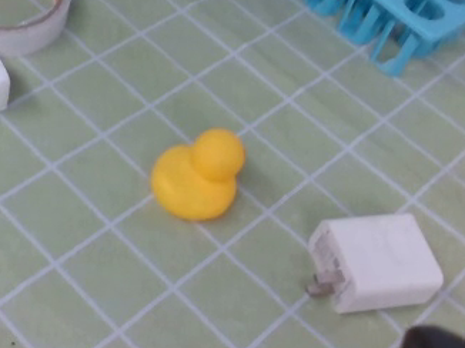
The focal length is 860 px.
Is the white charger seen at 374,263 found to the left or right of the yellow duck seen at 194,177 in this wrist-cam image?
right
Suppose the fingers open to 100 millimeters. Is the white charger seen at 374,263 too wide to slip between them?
no
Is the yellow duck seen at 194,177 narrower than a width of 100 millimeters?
yes
